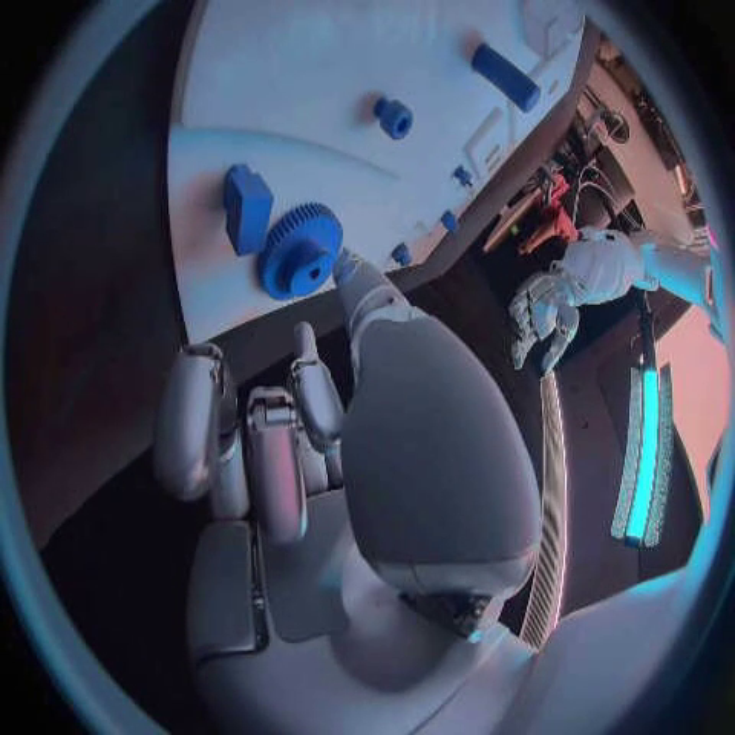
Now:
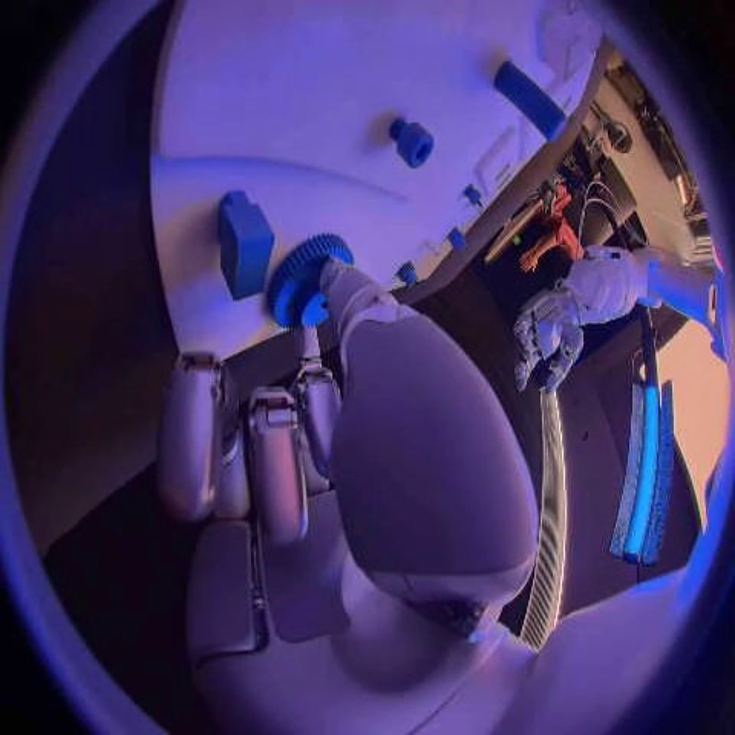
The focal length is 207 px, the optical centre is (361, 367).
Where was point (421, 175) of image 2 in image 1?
[409, 153]
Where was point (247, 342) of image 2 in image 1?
[247, 314]
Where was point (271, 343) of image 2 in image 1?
[268, 319]
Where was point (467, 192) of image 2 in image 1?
[458, 173]
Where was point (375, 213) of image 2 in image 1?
[366, 189]
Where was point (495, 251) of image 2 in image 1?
[493, 240]
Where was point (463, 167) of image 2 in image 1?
[451, 147]
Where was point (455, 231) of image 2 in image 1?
[448, 214]
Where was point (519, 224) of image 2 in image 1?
[517, 213]
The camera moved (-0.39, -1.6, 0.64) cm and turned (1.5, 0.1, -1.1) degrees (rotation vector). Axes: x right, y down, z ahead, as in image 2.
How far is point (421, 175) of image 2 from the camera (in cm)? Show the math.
In image 1: (409, 153)
Lens distortion: too large to triangulate
Estimated depth: about 10.9 cm
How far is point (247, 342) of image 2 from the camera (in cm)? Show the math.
In image 1: (247, 314)
Lens distortion: too large to triangulate
Estimated depth: about 13.7 cm
